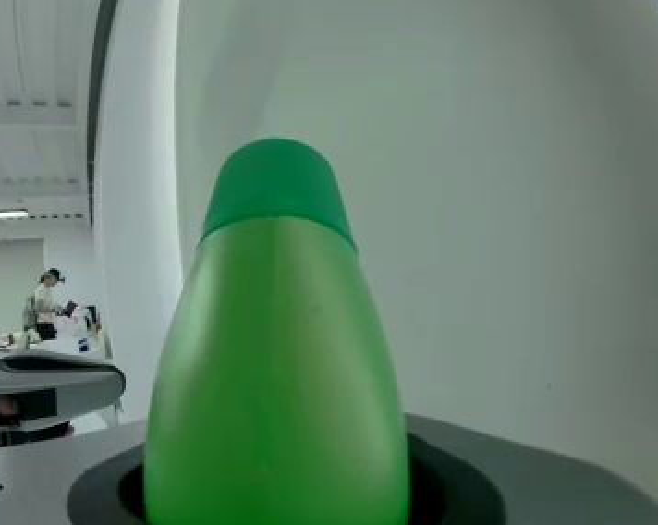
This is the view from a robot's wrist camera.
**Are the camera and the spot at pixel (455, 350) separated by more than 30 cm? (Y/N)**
N

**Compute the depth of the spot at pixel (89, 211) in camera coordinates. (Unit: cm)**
approx. 385.4 cm

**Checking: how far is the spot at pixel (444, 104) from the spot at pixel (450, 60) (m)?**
approx. 0.032 m

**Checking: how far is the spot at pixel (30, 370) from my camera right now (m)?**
approx. 0.105 m

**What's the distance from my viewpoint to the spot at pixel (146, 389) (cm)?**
approx. 54.4 cm

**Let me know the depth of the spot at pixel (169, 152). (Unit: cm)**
approx. 64.7 cm

